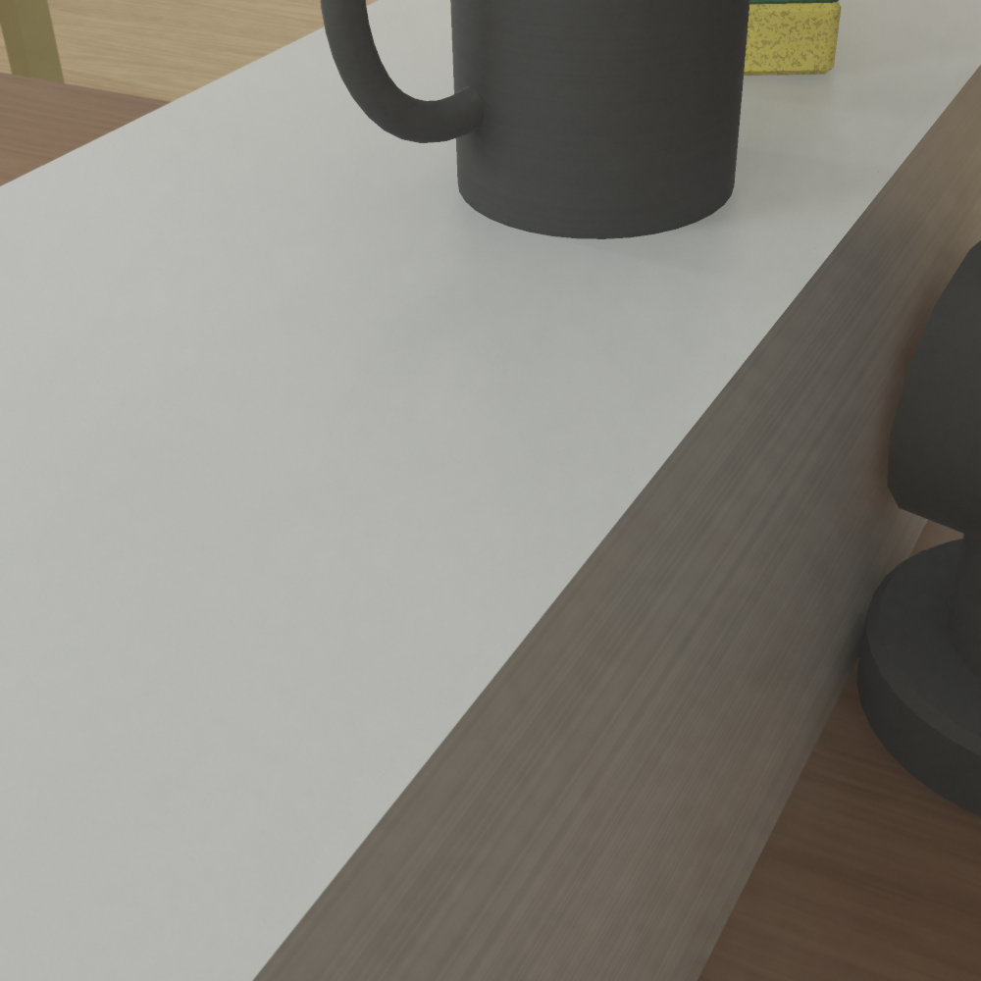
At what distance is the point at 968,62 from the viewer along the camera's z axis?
0.433m

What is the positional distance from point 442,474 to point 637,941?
15.2 cm

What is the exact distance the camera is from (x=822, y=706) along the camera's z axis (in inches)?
19.72

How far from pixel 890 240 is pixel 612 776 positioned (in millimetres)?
183

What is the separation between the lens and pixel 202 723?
0.674 feet

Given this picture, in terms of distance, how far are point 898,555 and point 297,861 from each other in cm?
42.9

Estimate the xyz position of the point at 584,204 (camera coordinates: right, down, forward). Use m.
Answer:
(0.022, -0.069, 0.331)

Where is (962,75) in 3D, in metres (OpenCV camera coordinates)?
(0.145, -0.128, 0.424)

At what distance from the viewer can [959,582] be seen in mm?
492

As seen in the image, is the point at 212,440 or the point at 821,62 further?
the point at 821,62

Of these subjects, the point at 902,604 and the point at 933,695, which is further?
the point at 902,604

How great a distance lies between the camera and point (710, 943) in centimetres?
43.3

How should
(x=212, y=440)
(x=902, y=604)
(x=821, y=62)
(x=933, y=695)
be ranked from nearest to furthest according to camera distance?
(x=212, y=440) → (x=821, y=62) → (x=933, y=695) → (x=902, y=604)

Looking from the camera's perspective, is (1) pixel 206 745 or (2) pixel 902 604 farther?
(2) pixel 902 604

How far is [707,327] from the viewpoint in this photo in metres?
0.299

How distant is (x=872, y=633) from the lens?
51.1 centimetres

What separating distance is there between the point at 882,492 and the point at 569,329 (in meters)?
0.227

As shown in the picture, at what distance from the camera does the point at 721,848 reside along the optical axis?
40.7 centimetres

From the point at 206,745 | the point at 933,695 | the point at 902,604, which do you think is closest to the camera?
the point at 206,745

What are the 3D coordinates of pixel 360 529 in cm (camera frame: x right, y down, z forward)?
(-2.3, 0.7, 24.3)

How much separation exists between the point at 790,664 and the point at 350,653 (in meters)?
0.237

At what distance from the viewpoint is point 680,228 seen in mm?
340

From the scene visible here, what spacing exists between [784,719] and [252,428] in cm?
23.6
